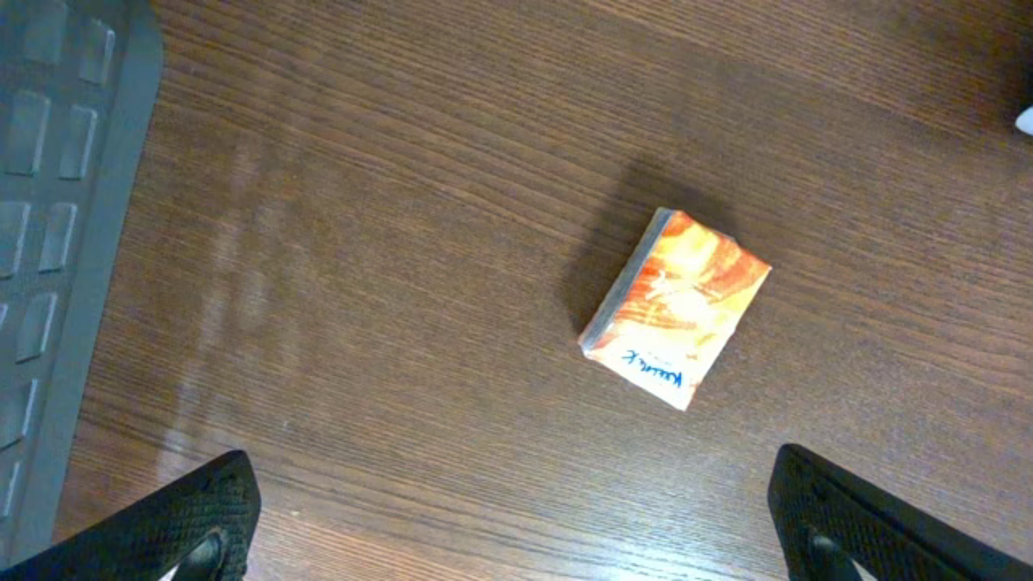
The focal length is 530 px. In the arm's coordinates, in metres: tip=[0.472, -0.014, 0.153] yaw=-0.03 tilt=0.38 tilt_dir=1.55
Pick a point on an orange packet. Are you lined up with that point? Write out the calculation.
Orange packet: pixel (683, 291)
Spot straight below the gripper: (517, 336)
Gap right in the picture ≈ 0.070 m
Gap up in the picture ≈ 0.025 m
Picture right, in the arm's axes = (cos(yaw), sin(yaw)) = (cos(-0.03), sin(-0.03)) = (1.000, -0.030)
Picture up, in the arm's axes = (-sin(yaw), cos(yaw)) = (0.030, 1.000)
Move = gap right * picture right + gap up * picture up = 0.070 * (1.000, -0.030) + 0.025 * (0.030, 1.000) = (0.071, 0.023) m
New position = tip + move = (0.472, -0.014) + (0.071, 0.023) = (0.543, 0.009) m
Distance to move = sqrt(0.071^2 + 0.023^2) = 0.075 m
Lined up (within 0.02 m)? 0.075 >= 0.02, so no
